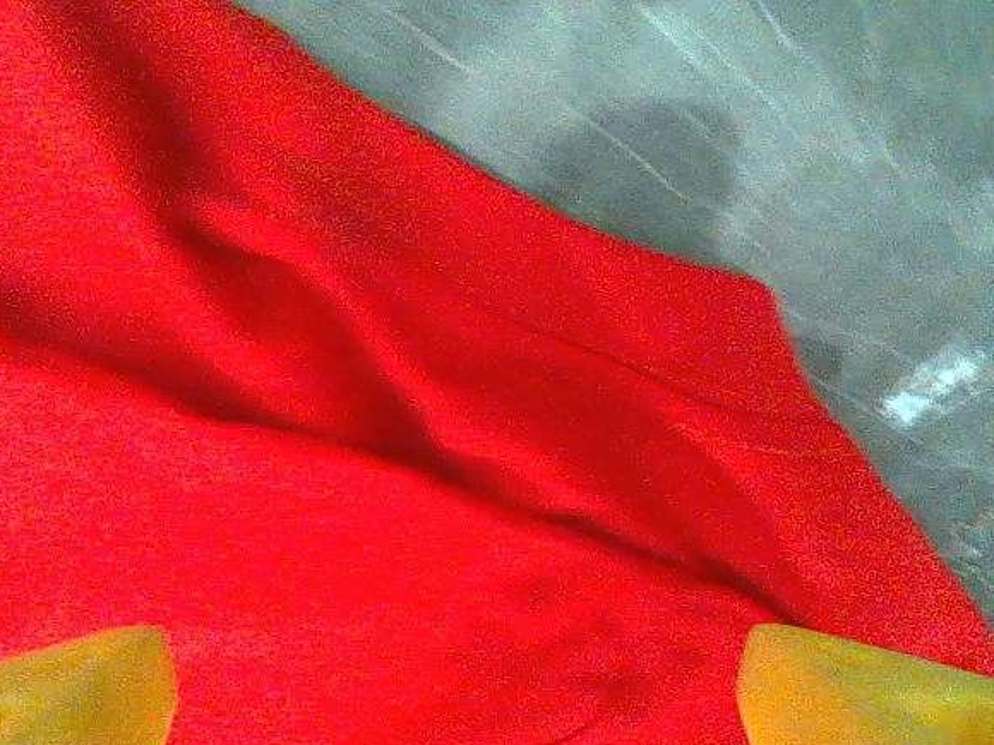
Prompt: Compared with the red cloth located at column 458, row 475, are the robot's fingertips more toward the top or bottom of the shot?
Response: bottom

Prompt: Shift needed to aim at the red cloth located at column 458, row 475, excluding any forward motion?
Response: right 0.1 cm, up 0.5 cm

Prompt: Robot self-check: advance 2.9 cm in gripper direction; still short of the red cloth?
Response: yes

